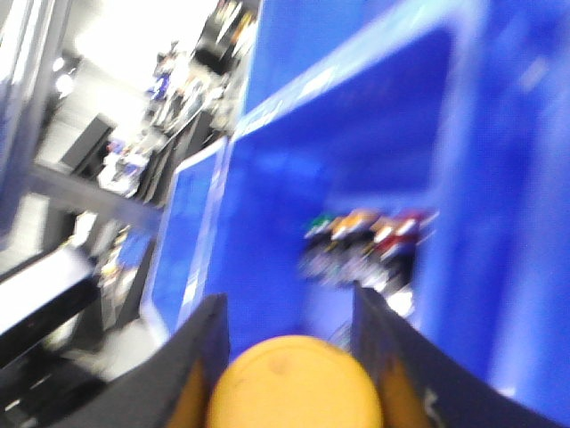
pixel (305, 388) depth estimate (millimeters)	93
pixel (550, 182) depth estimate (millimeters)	174
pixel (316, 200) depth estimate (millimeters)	633
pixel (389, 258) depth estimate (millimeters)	397
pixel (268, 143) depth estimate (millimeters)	549
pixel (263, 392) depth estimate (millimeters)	93
